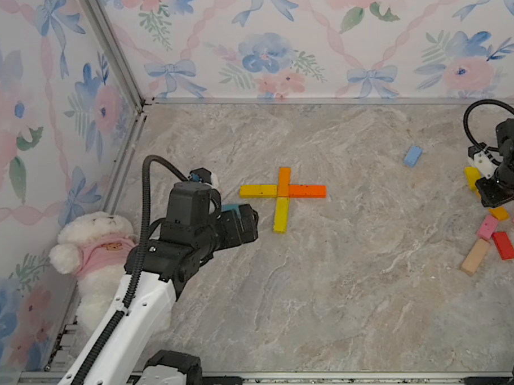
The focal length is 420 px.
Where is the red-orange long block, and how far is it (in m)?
(295, 190), 1.026 m
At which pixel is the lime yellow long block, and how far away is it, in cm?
(282, 209), 99.7 cm
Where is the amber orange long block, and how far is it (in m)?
(286, 180), 1.054 m
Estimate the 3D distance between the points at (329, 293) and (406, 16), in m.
0.688
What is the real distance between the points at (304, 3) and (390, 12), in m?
0.215
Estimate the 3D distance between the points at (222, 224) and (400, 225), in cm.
44.3
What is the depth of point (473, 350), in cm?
81.2
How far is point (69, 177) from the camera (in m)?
0.929
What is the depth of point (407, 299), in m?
0.872
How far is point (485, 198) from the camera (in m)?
0.922
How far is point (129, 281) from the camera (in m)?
0.530
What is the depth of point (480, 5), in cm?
103.3
